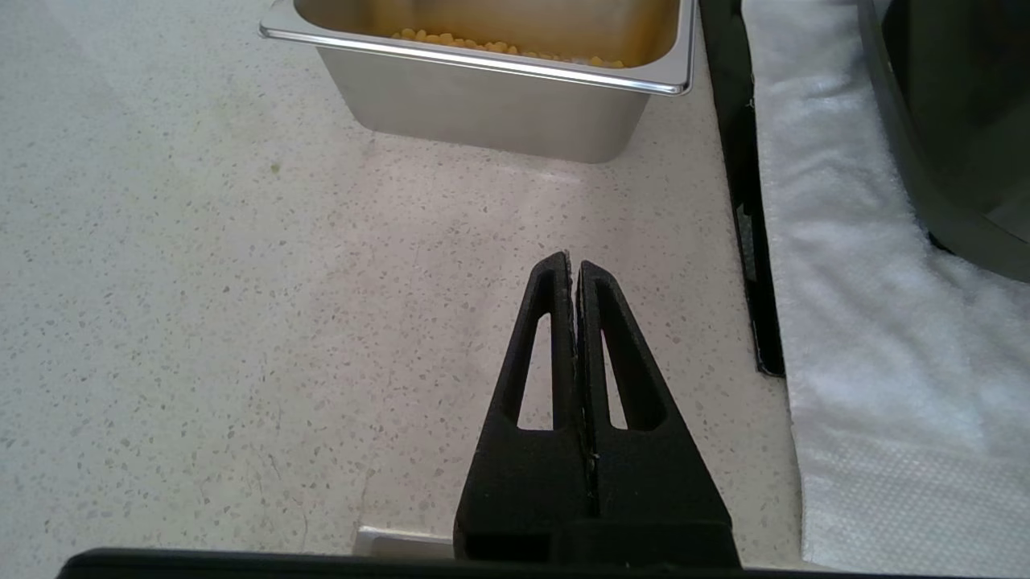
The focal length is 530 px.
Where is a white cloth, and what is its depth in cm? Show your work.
Location: (906, 326)
Opposite edges: (777, 300), (997, 275)
Span in the image = sqrt((997 - 777)**2 + (300 - 275)**2) = 221 px
Real span ~ 12.5 cm
Depth = focal length * real span / span in the image = 530 * 12.5 / 221 = 30.0 cm
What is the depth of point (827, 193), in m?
0.306
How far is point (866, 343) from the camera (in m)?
0.270
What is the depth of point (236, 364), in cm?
27.6
